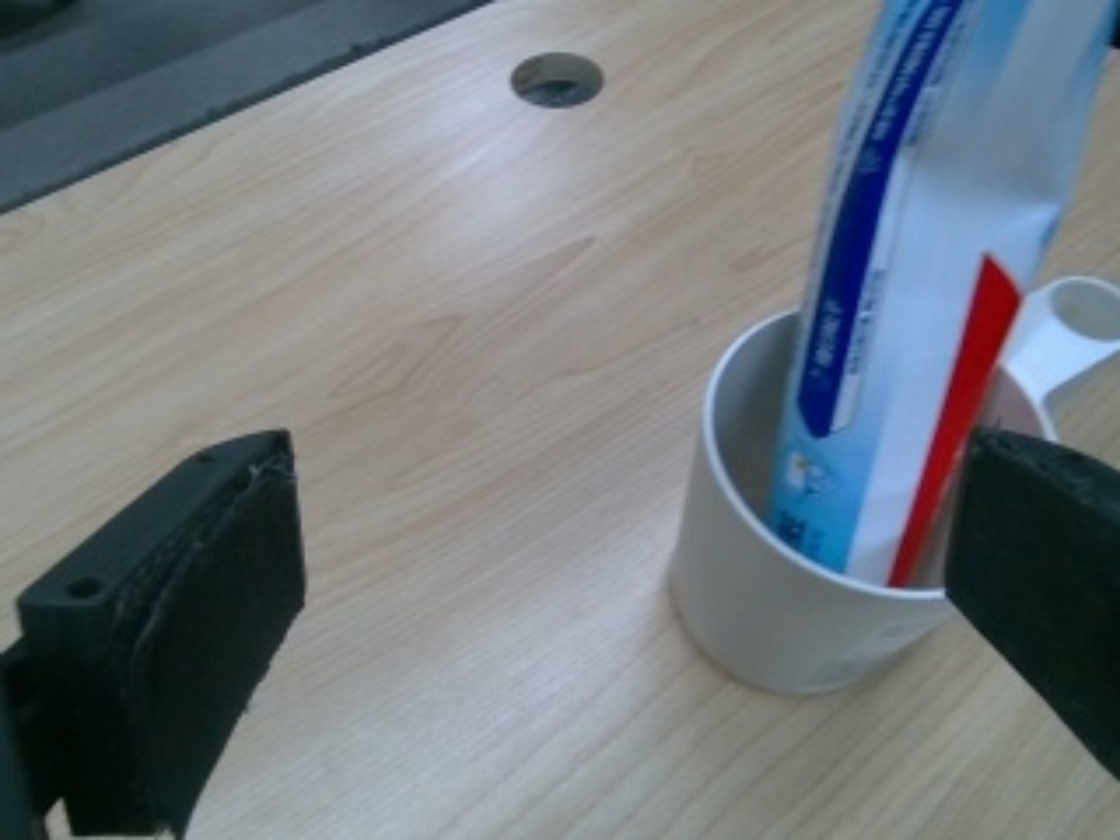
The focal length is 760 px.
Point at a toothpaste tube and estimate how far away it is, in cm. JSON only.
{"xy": [978, 78], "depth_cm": 12.8}
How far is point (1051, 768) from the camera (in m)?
0.217
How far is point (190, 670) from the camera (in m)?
0.071
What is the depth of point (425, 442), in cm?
28.1
